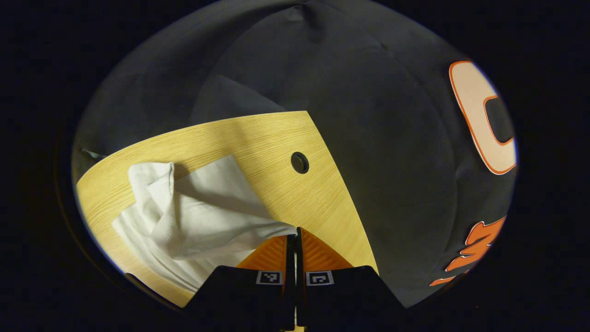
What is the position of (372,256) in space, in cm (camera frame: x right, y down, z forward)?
(28.1, 36.5, 39.3)

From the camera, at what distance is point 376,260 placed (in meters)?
0.39

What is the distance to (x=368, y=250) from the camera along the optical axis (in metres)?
0.39

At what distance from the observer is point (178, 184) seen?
166mm

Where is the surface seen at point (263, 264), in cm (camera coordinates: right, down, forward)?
(-2.1, 7.4, 7.8)

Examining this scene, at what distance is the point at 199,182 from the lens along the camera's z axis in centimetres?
19.0

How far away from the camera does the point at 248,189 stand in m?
0.24

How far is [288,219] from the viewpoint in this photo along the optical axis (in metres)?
0.27

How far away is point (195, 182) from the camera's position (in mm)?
186

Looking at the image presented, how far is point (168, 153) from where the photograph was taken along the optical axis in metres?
0.17

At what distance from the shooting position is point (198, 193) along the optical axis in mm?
182

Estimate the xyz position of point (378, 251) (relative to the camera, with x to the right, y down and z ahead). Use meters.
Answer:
(0.290, 0.328, 0.376)

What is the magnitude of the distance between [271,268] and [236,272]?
0.97 inches
